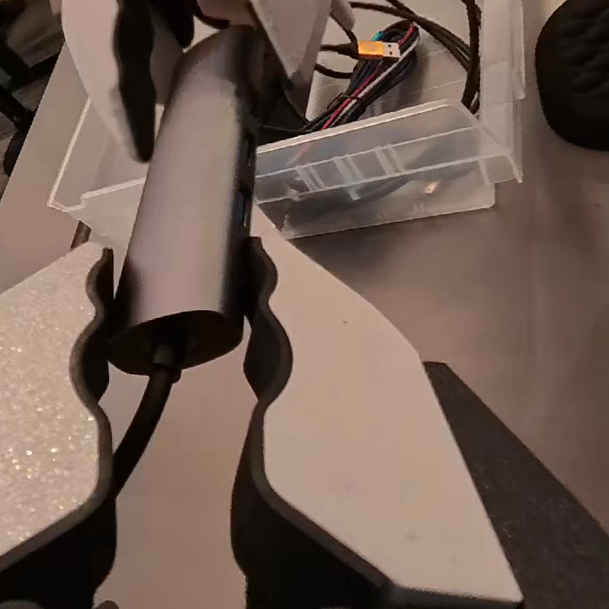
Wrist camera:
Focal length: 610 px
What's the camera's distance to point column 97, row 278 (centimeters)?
10.8
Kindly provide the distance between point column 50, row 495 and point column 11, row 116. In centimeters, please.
215.8
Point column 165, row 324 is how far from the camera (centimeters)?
11.0
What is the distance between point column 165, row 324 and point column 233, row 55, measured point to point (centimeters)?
8.8
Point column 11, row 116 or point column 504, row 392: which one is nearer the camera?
point column 504, row 392
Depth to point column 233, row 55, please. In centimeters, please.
16.2
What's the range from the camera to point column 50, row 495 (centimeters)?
6.8
